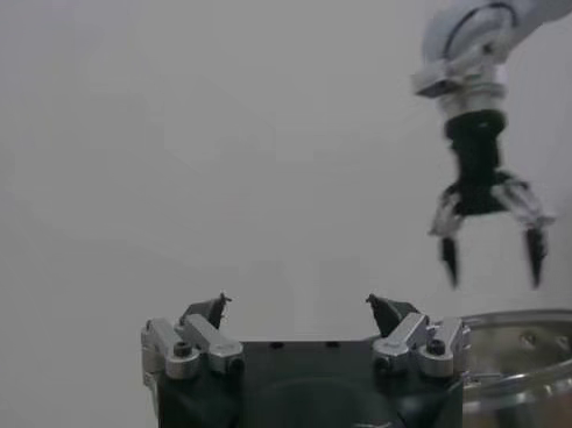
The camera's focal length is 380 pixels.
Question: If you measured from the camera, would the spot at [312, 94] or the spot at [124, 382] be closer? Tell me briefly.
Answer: The closer one is the spot at [124, 382].

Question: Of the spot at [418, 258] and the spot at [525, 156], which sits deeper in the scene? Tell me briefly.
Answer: The spot at [525, 156].

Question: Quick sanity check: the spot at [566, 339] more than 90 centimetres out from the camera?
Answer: No

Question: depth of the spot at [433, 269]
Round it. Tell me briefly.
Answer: Estimated at 76 centimetres.

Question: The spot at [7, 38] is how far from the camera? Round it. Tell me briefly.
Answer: 64 centimetres from the camera.

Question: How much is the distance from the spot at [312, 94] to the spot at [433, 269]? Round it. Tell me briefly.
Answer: That's roughly 42 centimetres.

